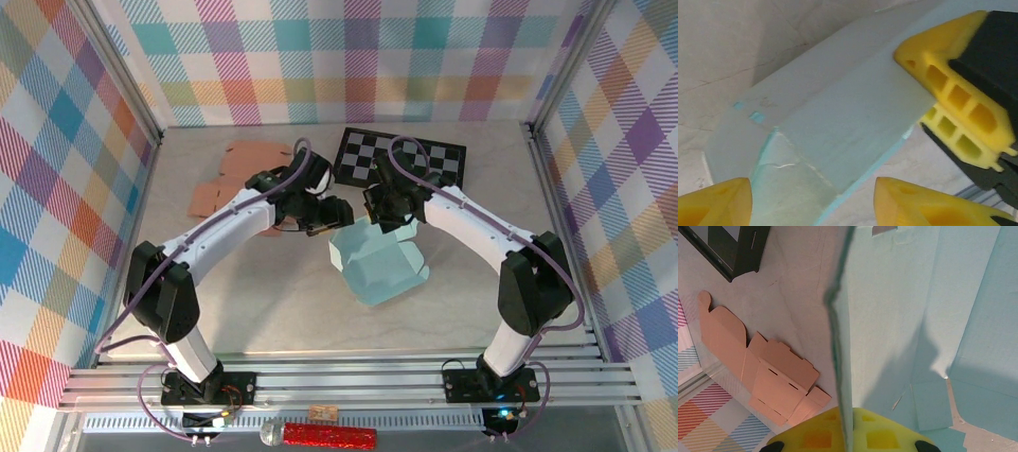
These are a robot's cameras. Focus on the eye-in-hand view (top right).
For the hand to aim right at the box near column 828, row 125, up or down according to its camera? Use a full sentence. To face the box near column 828, row 125 head-on, the arm should shift in its camera frame up.
